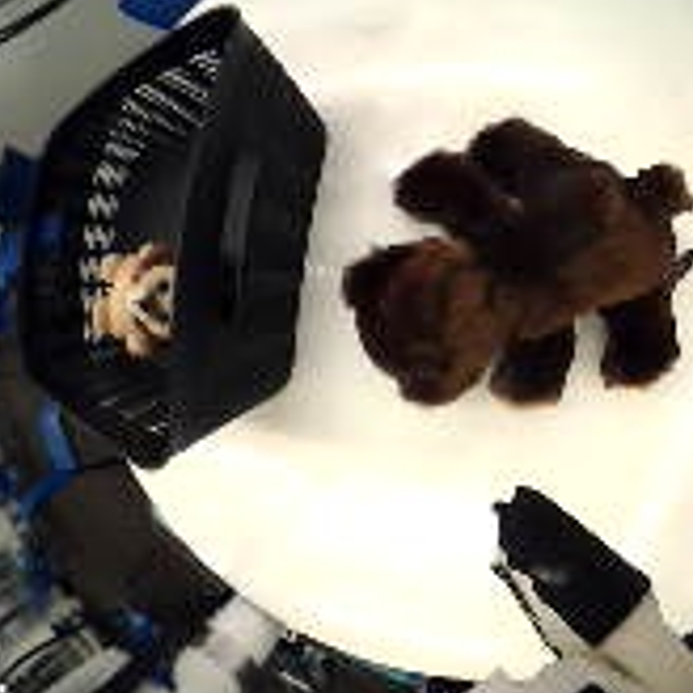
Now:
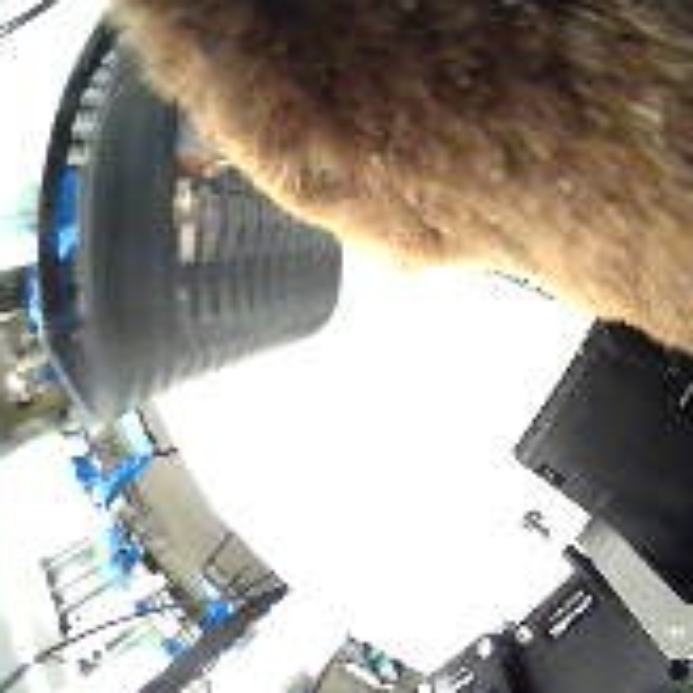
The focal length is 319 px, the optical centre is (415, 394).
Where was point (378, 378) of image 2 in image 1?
[316, 432]
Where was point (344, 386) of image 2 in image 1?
[292, 435]
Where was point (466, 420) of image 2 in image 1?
[373, 462]
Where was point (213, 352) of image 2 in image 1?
[222, 423]
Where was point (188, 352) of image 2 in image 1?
[212, 426]
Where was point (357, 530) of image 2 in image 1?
[296, 537]
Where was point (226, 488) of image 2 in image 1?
[180, 507]
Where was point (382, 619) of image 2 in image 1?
[315, 610]
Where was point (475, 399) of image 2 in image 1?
[378, 449]
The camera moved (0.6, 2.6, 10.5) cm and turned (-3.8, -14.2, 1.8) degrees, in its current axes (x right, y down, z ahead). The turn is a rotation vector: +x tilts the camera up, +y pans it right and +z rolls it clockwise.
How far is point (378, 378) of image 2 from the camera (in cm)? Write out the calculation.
Same point in image 1: (316, 432)
Lens distortion: small
With the camera's turn undone = (316, 432) rotated by (3.8, 14.2, -1.8) degrees = (399, 411)
Shift in y = 411 − 378 = 33 px
Pixels from centre = 411 − 394 = 17 px
Depth = (focal length × move down − pixels from centre × move ahead) ÷ shift = (319 × 2.6 − 17 × 10.5) ÷ 33 = (829.4 − 178.5) ÷ 33 = 650.9 ÷ 33 = 19.7 cm
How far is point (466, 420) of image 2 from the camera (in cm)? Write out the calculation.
Same point in image 1: (373, 462)
Lens distortion: small
With the camera's turn undone = (373, 462) rotated by (3.8, 14.2, -1.8) degrees = (454, 440)
Shift in y = 440 − 420 = 20 px
Pixels from centre = 440 − 394 = 46 px
Depth = (focal length × move down − pixels from centre × move ahead) ÷ shift = (319 × 2.6 − 46 × 10.5) ÷ 20 = (829.4 − 483) ÷ 20 = 346.4 ÷ 20 = 17.3 cm
